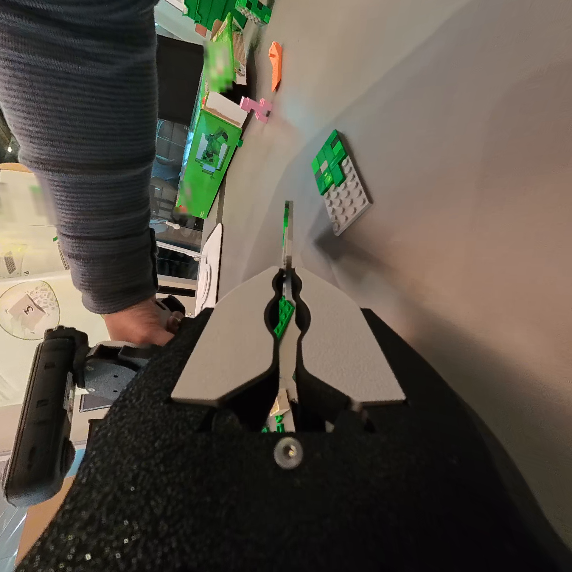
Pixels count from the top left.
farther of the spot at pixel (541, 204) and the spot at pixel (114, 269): spot at pixel (114, 269)
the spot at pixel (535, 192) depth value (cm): 8.5
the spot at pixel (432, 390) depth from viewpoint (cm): 6.6
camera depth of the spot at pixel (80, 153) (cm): 17.4
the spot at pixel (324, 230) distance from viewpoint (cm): 18.9
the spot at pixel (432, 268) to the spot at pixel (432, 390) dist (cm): 6.6
